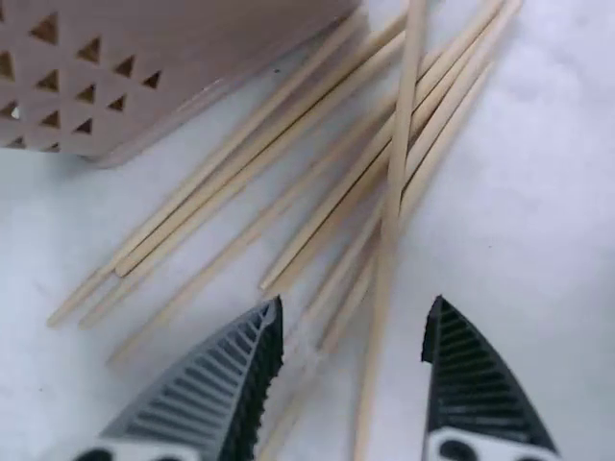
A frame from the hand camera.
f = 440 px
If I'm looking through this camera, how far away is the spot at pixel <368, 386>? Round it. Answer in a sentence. That's 7 inches.
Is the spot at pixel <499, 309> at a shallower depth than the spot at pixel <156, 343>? yep
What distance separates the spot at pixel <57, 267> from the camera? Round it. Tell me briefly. Around 7 inches.
